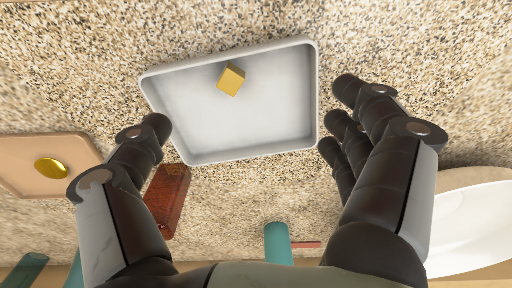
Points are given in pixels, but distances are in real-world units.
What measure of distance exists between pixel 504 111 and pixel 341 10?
12.87 inches

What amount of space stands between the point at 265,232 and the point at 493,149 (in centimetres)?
48.6

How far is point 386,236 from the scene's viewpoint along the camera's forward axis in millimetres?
41

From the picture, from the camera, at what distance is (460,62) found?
269mm

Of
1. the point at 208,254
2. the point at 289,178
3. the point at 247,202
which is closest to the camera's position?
the point at 289,178

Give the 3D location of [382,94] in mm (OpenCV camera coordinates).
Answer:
(57, -22, 90)

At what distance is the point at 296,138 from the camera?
336 millimetres

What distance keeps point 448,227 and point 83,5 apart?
83.3 centimetres

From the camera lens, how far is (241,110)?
0.305 meters

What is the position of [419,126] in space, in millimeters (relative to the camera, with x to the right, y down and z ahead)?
(57, -6, 70)

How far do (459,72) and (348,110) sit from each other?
0.150 meters

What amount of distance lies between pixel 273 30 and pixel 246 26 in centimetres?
3.3

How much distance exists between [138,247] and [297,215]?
483mm

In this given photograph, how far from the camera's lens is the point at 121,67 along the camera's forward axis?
0.873ft

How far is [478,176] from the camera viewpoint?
30.9 centimetres

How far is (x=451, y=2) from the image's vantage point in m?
0.227

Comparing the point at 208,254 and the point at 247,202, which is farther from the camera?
the point at 208,254

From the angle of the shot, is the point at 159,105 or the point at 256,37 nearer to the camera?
the point at 256,37

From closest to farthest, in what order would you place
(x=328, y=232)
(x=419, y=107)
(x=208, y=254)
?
1. (x=419, y=107)
2. (x=328, y=232)
3. (x=208, y=254)

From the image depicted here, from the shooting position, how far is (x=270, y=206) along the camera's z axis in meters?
0.474

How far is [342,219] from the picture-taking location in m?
0.051

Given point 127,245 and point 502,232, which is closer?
point 127,245

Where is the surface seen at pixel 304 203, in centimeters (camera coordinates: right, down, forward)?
(11.3, 13.9, 46.8)
